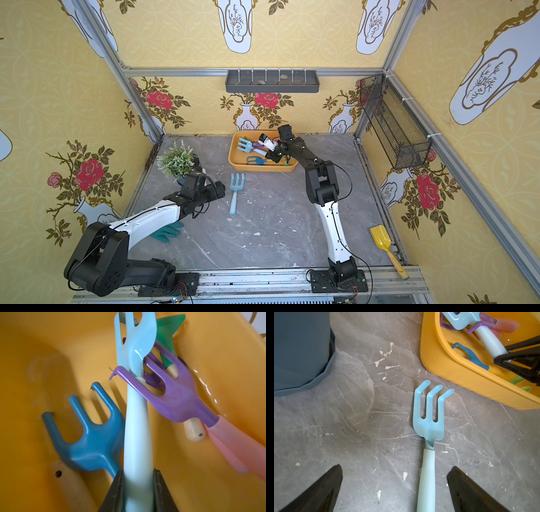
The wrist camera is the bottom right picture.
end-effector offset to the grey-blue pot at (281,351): left by 0.07m, up by 0.09m and forward by 0.02m
